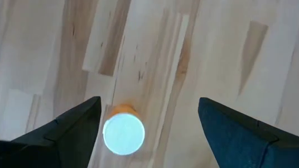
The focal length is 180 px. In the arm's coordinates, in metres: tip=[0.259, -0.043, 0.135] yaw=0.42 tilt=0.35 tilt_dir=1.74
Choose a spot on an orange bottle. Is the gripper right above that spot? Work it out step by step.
Orange bottle: pixel (124, 130)
Going straight down, the gripper lands at: (135, 86)
Error right in the picture ≈ -0.016 m
Error up in the picture ≈ -0.043 m
Picture right, in the arm's axes = (cos(yaw), sin(yaw)) = (cos(0.42), sin(0.42)) = (0.913, 0.408)
Picture up, in the arm's axes = (-sin(yaw), cos(yaw)) = (-0.408, 0.913)
Move = error right · picture right + error up · picture up = -0.016 · (0.913, 0.408) + (-0.043) · (-0.408, 0.913) = (0.003, -0.046) m
Goal = tip + move = (0.259, -0.043) + (0.003, -0.046) = (0.262, -0.089) m
Length of the move = √(0.003² + (-0.046)²) = 0.046 m
Lined up (within 0.02 m)? 0.046 ≥ 0.02, so no
